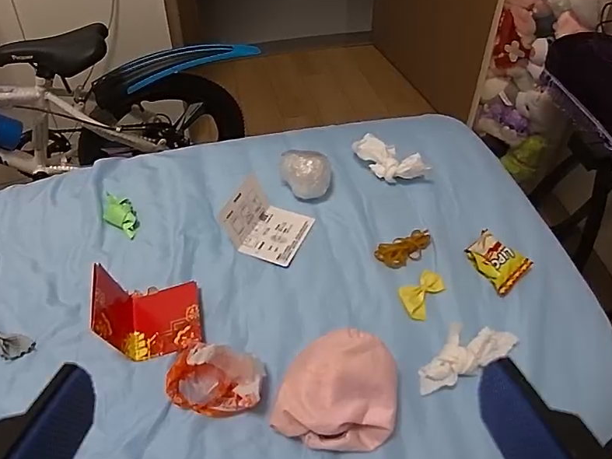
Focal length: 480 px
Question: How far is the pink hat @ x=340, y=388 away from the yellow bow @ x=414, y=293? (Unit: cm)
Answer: Just about 17.3 centimetres.

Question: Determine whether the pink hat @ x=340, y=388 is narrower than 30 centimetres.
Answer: yes

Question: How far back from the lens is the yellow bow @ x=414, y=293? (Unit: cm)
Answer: 54.6 centimetres.

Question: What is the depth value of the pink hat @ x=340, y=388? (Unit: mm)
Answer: 424 millimetres from the camera.

